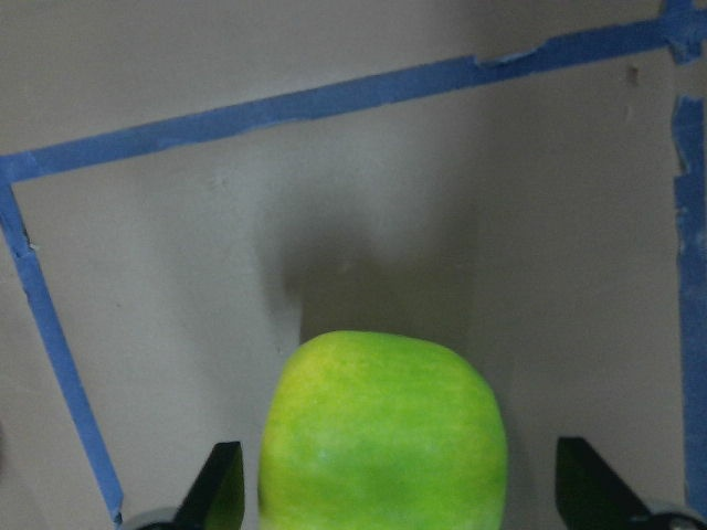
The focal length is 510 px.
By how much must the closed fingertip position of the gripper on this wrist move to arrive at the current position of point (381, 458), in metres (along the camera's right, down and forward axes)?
(-0.006, -0.007, -0.024)

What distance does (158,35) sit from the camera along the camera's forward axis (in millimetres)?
160

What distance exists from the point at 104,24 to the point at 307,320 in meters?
0.12

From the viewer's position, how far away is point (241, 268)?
0.18 metres

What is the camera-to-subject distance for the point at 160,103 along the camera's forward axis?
0.546ft

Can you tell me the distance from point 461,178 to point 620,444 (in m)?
0.12

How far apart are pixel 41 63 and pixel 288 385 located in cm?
13.1

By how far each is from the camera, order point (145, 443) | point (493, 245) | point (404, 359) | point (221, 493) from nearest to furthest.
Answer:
point (221, 493)
point (404, 359)
point (493, 245)
point (145, 443)

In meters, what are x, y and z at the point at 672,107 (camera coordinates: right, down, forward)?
(0.096, -0.049, 0.156)

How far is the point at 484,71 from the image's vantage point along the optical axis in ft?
0.51

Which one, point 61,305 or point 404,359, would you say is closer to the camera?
point 404,359

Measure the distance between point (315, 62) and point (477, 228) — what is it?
74mm

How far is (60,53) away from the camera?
16.4 cm

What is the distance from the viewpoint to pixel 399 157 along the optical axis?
166 millimetres

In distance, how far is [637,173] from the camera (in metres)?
0.16

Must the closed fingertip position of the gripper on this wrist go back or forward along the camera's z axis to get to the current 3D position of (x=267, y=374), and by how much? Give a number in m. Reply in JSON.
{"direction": "forward", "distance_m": 0.033}

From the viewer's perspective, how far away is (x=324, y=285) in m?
0.18

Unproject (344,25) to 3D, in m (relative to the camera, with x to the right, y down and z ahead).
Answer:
(-0.004, -0.073, 0.156)

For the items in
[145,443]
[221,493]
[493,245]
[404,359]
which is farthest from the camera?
[145,443]

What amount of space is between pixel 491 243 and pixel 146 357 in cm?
13.4

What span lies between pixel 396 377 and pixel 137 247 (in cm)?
10.3

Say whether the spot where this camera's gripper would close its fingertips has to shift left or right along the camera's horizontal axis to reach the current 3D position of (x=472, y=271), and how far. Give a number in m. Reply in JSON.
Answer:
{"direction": "right", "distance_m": 0.027}

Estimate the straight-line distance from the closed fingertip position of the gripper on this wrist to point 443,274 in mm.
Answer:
60

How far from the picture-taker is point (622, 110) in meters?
0.16

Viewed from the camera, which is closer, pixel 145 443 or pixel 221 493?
pixel 221 493

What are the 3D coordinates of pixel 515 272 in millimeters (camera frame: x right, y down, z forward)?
(54, 2, 174)
